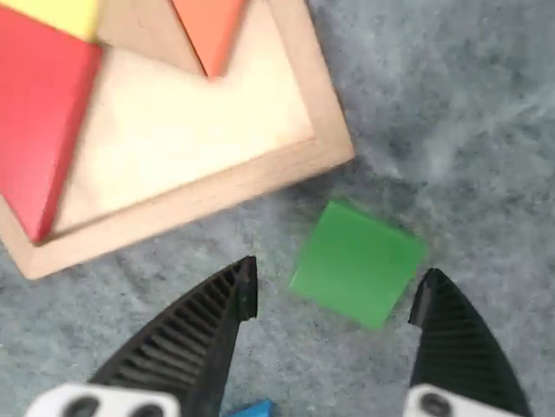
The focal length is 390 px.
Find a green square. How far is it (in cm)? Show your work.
Pixel: (356, 264)
Endpoints: (306, 240), (404, 289)
Apparent size = sqrt((404 - 306)**2 + (289 - 240)**2) = 110 px
Real size ~ 3.7 cm
Depth = focal length * real size / apparent size = 390 * 3.7 / 110 = 13.1 cm
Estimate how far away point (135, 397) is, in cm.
7.1
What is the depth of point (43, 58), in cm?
11.5
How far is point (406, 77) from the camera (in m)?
0.12
